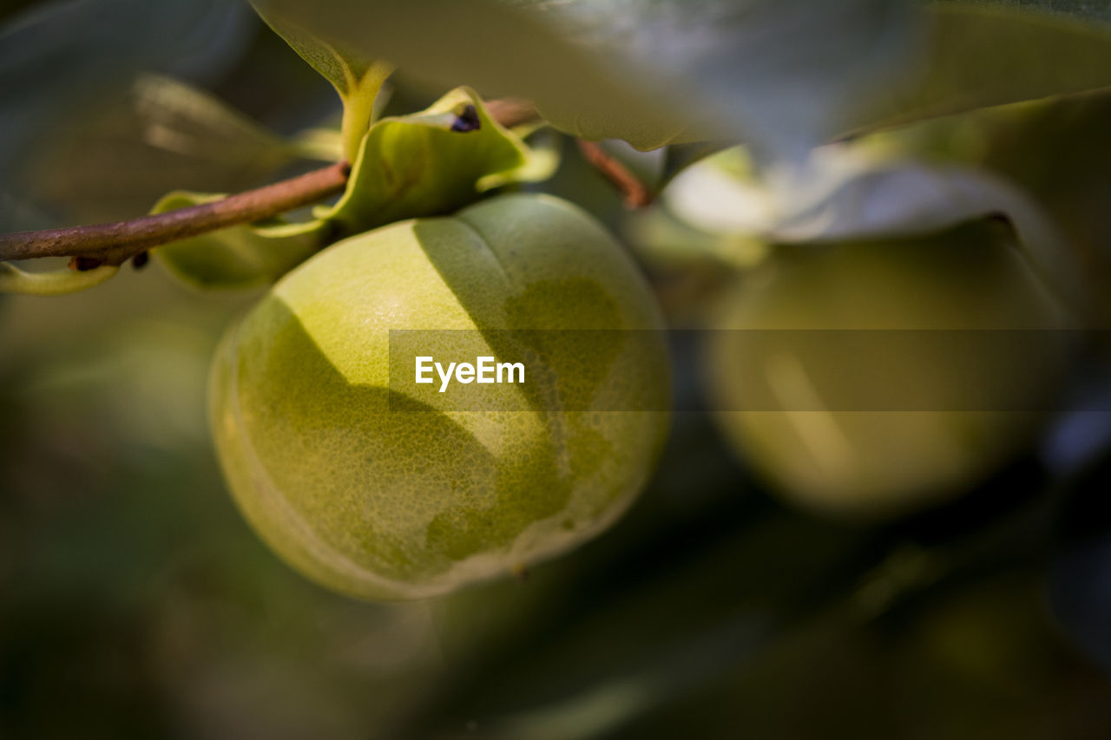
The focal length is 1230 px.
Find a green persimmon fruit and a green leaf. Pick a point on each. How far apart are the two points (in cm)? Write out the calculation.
Green persimmon fruit: at (420, 448), depth ≈ 15.8 cm
Green leaf: at (371, 194), depth ≈ 17.4 cm
Difference in the image plane ≈ 3.6 cm
Depth difference = 17.4 - 15.8 = 1.6 cm
Total distance = sqrt(difference in the image plane^2 + depth difference^2) = sqrt(3.6^2 + 1.6^2) = 3.9 cm
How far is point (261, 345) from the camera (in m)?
0.167
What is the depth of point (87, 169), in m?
0.240
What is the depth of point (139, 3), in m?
0.175
